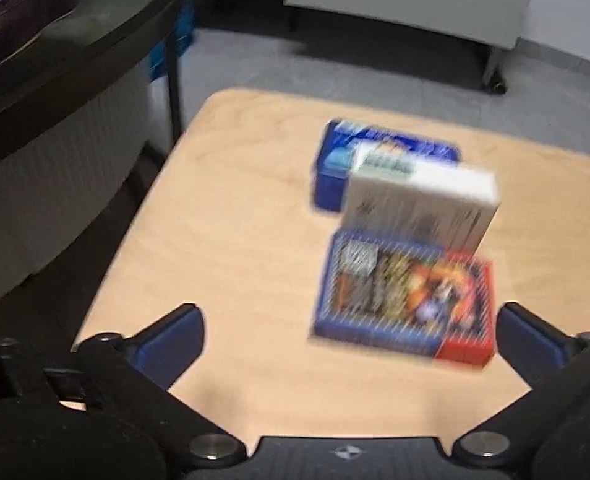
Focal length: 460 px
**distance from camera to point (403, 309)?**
8.3 inches.

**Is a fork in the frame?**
No.

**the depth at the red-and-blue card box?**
8.3 inches.

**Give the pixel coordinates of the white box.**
(418, 201)

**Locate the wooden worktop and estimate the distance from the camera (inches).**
(242, 213), 10.7 inches

